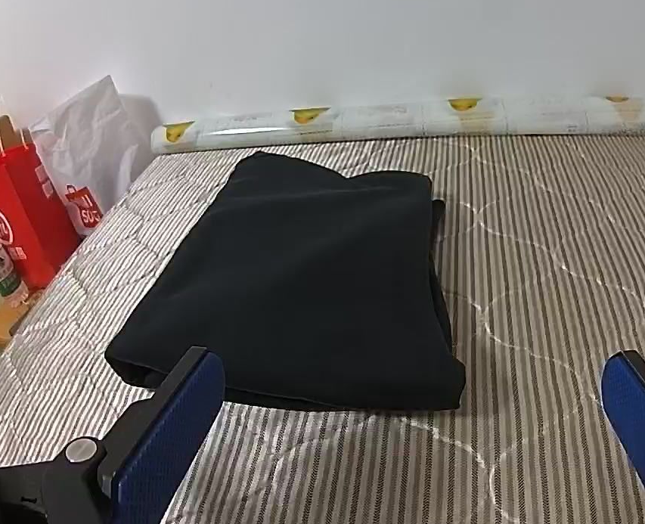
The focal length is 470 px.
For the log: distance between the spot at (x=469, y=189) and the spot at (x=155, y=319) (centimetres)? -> 39.4
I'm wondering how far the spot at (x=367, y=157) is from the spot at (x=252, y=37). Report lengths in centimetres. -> 29.1
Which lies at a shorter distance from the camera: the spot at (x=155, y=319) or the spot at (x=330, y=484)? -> spot at (x=330, y=484)
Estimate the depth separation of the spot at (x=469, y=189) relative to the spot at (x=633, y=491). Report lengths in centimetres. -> 31.5
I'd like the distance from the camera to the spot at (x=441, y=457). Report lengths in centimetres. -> 30.3
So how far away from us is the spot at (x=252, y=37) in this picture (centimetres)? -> 70.6
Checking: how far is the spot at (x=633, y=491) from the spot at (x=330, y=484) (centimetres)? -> 21.1
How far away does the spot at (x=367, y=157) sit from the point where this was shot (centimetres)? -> 66.2
